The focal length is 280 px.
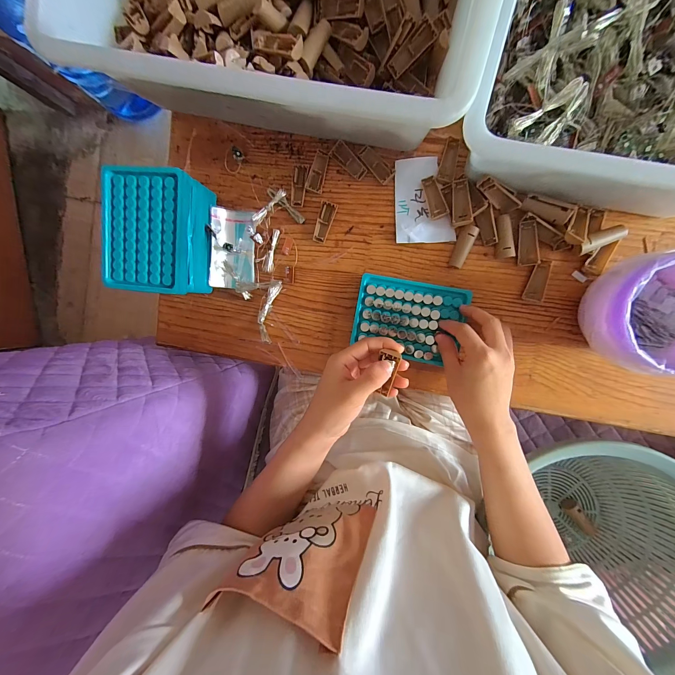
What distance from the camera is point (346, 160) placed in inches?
13.66

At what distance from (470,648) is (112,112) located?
1382 millimetres

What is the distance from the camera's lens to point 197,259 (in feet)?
1.145

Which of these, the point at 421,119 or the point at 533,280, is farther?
the point at 533,280

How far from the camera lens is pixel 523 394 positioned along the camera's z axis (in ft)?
1.161

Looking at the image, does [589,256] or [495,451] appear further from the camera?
[589,256]

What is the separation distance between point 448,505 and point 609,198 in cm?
36.8

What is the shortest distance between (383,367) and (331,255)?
0.181 m

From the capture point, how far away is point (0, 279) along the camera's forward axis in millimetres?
919

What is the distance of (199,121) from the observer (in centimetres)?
36.5

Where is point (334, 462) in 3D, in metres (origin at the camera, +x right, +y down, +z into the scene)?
(-0.003, 0.158, 0.360)

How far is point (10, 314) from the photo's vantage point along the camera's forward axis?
0.953 meters

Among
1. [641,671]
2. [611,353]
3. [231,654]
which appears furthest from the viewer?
[611,353]

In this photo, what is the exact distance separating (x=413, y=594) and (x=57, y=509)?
0.275 metres

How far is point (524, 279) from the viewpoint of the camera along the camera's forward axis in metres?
0.342

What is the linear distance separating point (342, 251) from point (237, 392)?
0.248 metres

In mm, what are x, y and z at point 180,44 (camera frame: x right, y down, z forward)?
(-156, -291, 282)

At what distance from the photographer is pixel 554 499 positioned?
0.438 metres

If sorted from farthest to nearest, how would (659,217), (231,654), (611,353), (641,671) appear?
(659,217) → (611,353) → (641,671) → (231,654)

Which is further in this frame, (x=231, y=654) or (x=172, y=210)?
(x=172, y=210)

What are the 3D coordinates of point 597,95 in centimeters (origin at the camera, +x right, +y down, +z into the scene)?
(24.1, -22.4, 26.3)

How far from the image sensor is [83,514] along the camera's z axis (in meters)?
0.232

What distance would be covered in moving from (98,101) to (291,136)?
3.047 feet
